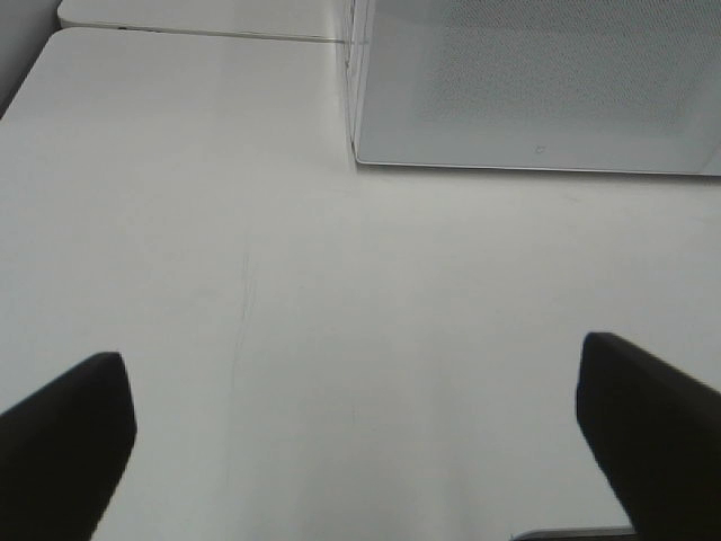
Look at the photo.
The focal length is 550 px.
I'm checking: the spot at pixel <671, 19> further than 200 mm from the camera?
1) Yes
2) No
1) Yes

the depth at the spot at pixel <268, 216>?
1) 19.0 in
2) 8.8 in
1) 19.0 in

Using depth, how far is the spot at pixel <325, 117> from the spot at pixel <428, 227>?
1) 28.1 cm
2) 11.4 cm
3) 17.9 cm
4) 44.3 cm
3) 17.9 cm

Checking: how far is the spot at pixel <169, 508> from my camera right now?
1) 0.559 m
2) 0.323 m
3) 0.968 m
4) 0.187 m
2) 0.323 m

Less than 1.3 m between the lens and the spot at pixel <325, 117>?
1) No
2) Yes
2) Yes

